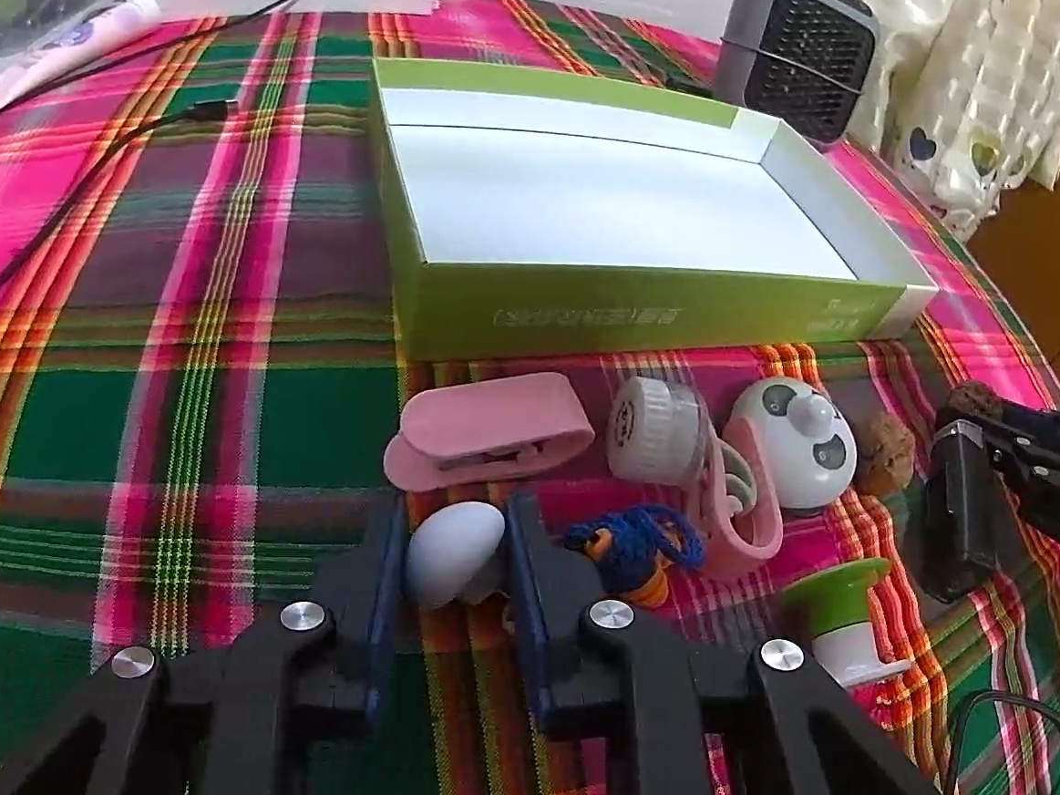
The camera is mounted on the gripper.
If the goal is to get the white panda-faced toy farther from the photo's vertical midline, should I tap its left or right side? Format: JSON Answer: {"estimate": "left"}
A point further along the ray from the white round jar past the pink clip lies on which side of the pink clip, left or right? Format: JSON Answer: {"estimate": "left"}
With x increasing to the right across the image, is the x-coordinate of the white round jar less than that of the pink clip? Format: JSON Answer: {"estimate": "no"}
If you pull the white panda-faced toy toward the centre of the photo, on which side of it are you, left or right? Format: JSON Answer: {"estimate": "left"}
If this image were displayed mirrored, would the green-and-white spool show up on the left or right half? Format: JSON Answer: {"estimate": "left"}
